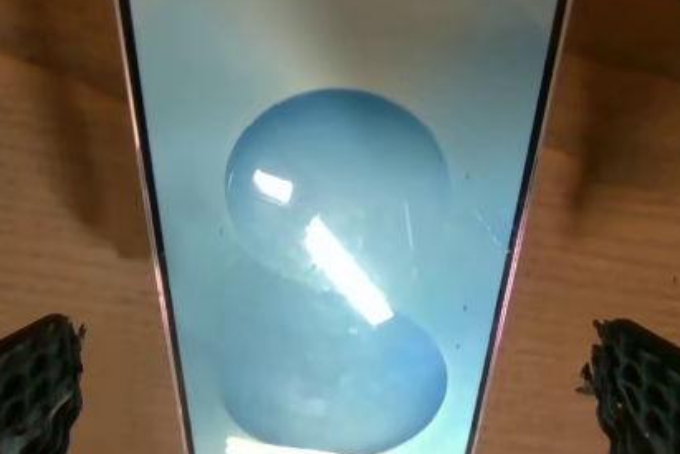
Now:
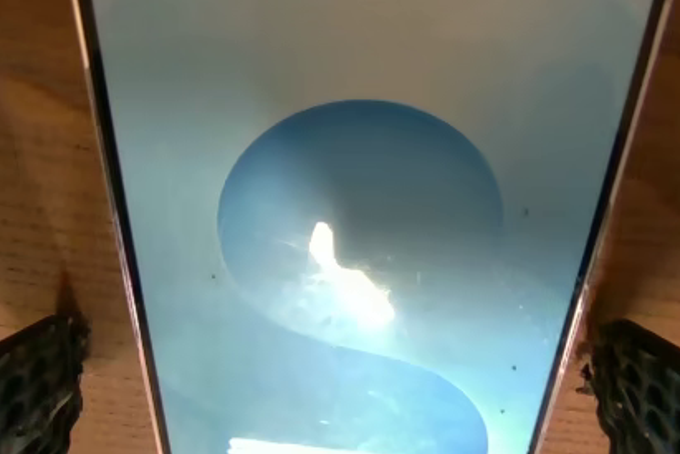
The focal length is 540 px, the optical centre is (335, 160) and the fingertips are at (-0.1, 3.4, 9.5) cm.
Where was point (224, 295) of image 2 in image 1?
[229, 247]
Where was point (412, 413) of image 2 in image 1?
[383, 349]
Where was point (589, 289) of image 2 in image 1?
[523, 247]
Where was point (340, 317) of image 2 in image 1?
[323, 265]
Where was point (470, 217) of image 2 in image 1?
[423, 184]
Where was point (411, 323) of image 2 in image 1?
[379, 271]
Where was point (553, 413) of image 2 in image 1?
[500, 352]
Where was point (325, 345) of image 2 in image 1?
[311, 290]
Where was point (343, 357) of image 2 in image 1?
[326, 300]
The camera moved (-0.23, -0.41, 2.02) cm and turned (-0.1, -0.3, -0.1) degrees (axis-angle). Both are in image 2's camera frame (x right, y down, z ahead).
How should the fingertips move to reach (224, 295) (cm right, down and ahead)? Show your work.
Match in image 1: (229, 247)
Lens distortion: small
Corrected for the turn = (229, 247) rotated by (0.1, 0.3, 0.1) degrees = (232, 246)
Shift in y = 246 − 295 = -49 px
Pixels from centre = 246 − 160 = 86 px
Depth = (focal length × move down − pixels from centre × move ahead) ÷ shift = (540 × (-0.41) − 86 × 2.02) ÷ (-49) = (-221.4 − 173.72) ÷ (-49) = -395.12 ÷ (-49) = 8.1 cm
Right of the camera = (x − centre x) × depth ÷ focal length = (224 − 335) × 8.1 ÷ 540 = -1.7 cm
Down from the camera = (y − centre y) × depth ÷ focal length = (295 − 160) × 8.1 ÷ 540 = 2.0 cm
Offset = (right, down, depth) − fingertips = (-1.7, 2.0, 8.1) − (-0.1, 3.4, 9.5) = (-1.6, -1.4, -1.4) cm
Between the fingers? no
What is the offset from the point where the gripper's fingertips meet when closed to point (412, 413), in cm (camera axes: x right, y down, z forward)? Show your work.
Match in image 1: (383, 349)
Lens distortion: small
Corrected for the turn = (383, 349) rotated by (0.1, 0.3, 0.1) degrees = (385, 348)
Shift in y = 348 − 413 = -65 px
Pixels from centre = 348 − 160 = 188 px
Depth = (focal length × move down − pixels from centre × move ahead) ÷ shift = (540 × (-0.41) − 188 × 2.02) ÷ (-65) = (-221.4 − 379.76) ÷ (-65) = -601.16 ÷ (-65) = 9.2 cm
Right of the camera = (x − centre x) × depth ÷ focal length = (412 − 335) × 9.2 ÷ 540 = 1.3 cm
Down from the camera = (y − centre y) × depth ÷ focal length = (413 − 160) × 9.2 ÷ 540 = 4.3 cm
Offset = (right, down, depth) − fingertips = (1.3, 4.3, 9.2) − (-0.1, 3.4, 9.5) = (1.4, 0.9, -0.3) cm
Between the fingers? yes
